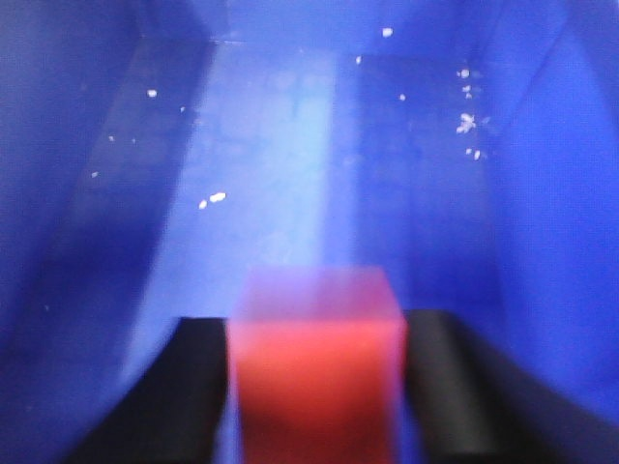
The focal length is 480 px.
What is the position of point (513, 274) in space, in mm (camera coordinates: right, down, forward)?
(134, 38, 316)

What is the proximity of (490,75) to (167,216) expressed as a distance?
0.918ft

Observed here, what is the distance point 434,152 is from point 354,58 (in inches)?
5.07

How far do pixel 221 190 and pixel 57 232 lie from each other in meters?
0.116

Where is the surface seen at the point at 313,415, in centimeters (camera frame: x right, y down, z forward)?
(0.1, 4.2, 10.1)

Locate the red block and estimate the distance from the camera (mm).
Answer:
(316, 371), 95 mm

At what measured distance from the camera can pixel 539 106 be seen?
1.004 feet

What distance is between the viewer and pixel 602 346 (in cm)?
22.2

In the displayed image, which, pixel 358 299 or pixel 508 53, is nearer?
pixel 358 299

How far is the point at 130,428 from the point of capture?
79 mm

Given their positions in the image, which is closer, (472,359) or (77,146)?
(472,359)

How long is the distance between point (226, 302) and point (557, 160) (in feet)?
0.711

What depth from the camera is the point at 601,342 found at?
0.731ft

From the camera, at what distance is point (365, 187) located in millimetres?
368

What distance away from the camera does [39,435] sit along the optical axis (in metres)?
0.262

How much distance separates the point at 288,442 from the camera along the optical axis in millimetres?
102

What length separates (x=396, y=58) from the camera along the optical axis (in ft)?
1.485

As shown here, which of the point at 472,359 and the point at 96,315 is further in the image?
the point at 96,315
